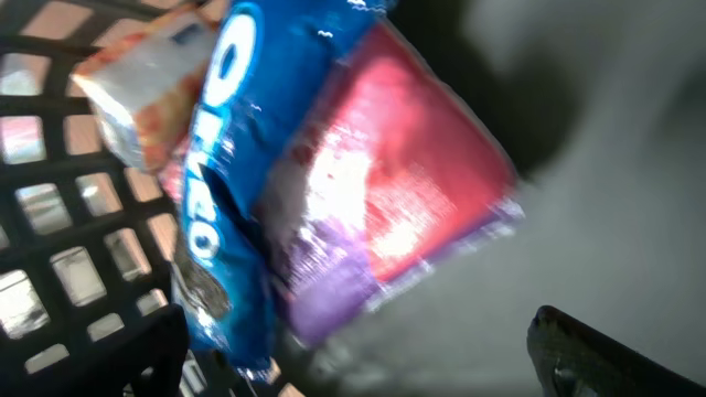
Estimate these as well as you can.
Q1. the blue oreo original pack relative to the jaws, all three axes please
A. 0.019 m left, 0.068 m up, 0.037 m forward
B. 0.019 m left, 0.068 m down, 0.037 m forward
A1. A. 0.019 m left, 0.068 m up, 0.037 m forward

